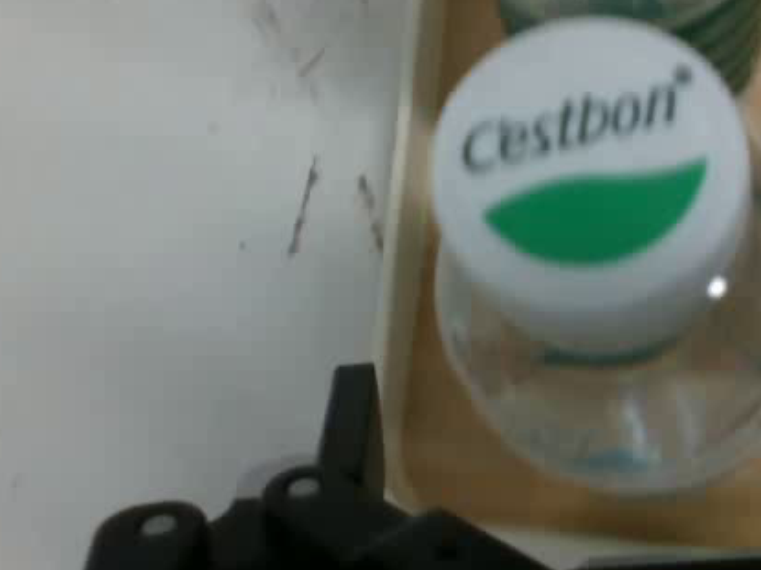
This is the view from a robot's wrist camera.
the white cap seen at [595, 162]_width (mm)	31
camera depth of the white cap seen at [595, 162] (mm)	107
